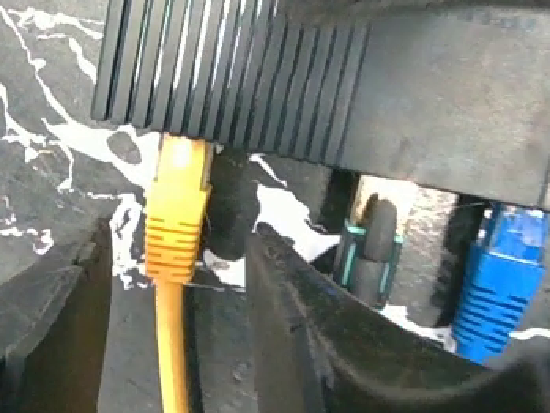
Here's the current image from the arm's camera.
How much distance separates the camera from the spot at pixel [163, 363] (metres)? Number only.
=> 0.161
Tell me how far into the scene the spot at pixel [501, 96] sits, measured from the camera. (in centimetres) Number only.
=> 13.1
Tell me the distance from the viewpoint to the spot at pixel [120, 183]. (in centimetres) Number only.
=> 16.3
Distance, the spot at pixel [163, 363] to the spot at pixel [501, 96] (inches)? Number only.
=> 3.7
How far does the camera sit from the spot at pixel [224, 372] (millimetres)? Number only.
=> 174
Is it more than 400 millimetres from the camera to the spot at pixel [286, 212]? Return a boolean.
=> false
